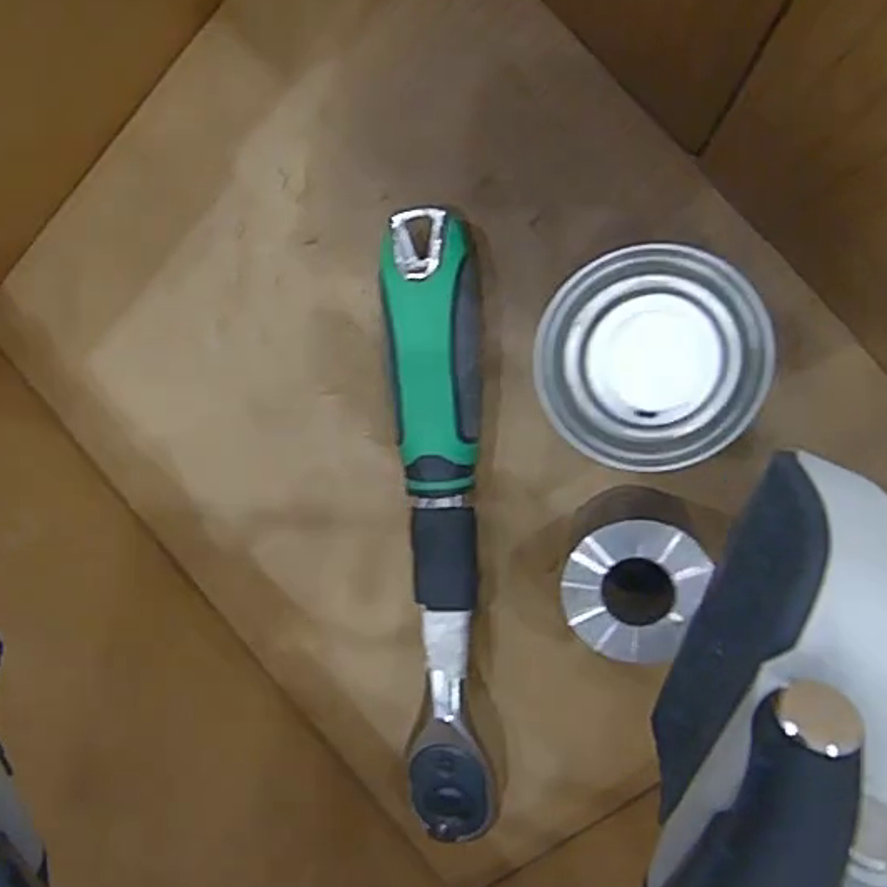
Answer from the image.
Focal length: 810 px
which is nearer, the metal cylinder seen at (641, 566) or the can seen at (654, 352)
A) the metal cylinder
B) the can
B
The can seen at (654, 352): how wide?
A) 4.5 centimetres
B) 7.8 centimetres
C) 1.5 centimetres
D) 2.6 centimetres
A
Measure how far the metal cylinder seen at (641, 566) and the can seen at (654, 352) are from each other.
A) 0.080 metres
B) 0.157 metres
A
